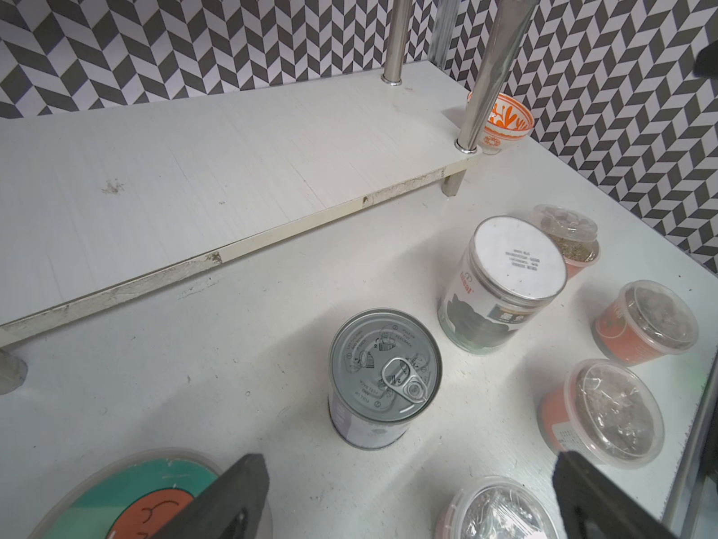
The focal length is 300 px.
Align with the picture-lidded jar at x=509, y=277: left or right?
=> right
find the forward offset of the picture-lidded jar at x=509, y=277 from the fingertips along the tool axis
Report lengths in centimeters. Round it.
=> 15cm
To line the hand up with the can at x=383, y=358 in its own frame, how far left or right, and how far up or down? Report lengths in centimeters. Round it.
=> 1cm left / 4cm down
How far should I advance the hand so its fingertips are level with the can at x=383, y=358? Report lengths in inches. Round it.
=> 4in
